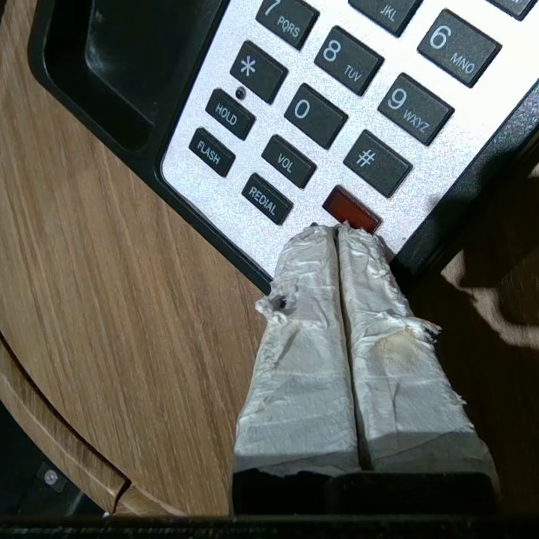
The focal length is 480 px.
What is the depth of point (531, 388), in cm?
14.1
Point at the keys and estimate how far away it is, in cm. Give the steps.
Pixel: (328, 112)
Edge pixels: (293, 99), (338, 133)
Size in the image = √((338 - 293)² + (133 - 99)²) = 56 px
Real size ≈ 1.4 cm
Distance = focal length · real size / size in the image = 480 · 1.4 / 56 = 12.0 cm
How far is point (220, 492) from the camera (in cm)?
19.2
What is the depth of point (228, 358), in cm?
17.8
